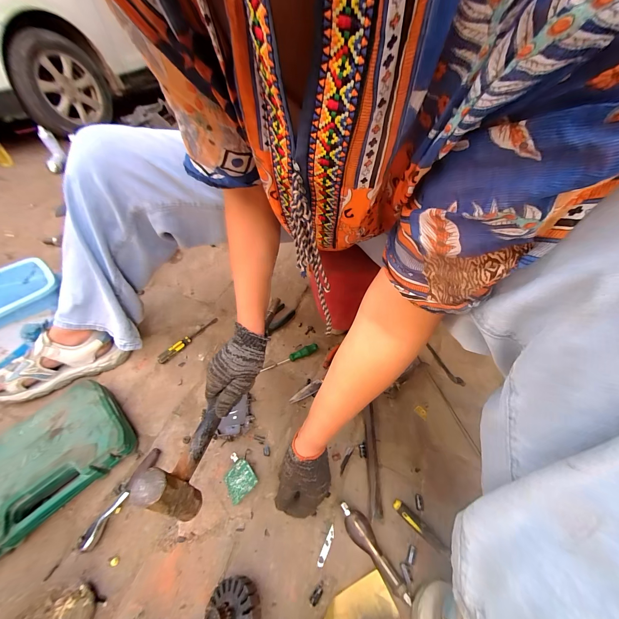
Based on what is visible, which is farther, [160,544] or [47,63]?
[47,63]

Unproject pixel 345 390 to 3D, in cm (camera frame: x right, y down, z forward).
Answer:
(4.3, 9.7, 31.6)

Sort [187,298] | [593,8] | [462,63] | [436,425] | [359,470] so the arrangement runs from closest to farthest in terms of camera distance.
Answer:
[593,8]
[462,63]
[359,470]
[436,425]
[187,298]

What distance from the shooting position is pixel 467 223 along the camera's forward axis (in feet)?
0.555

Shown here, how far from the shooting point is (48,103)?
177.4 cm

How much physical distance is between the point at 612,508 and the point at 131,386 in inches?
28.60

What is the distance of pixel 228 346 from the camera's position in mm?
405

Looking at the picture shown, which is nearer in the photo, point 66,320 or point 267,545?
point 267,545

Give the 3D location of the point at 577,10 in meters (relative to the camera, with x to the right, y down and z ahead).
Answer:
(0.093, -0.104, 0.092)

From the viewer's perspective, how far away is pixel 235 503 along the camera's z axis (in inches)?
16.75

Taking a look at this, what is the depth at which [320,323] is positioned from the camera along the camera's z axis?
26.84 inches

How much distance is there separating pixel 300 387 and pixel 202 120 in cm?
47.7

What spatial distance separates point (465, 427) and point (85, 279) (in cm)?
77.3

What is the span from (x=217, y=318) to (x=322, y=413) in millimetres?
476

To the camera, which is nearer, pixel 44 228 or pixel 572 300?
pixel 572 300

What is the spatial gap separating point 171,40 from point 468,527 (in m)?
0.468

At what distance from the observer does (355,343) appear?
12.13 inches

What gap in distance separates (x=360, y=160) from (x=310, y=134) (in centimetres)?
3.9

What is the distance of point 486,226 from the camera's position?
6.44 inches

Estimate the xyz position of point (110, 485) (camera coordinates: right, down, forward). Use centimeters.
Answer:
(-34.8, 30.8, 46.3)

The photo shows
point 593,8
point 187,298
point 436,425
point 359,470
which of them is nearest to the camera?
point 593,8

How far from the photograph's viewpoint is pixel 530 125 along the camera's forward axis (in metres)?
0.125

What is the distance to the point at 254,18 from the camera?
14.7 cm
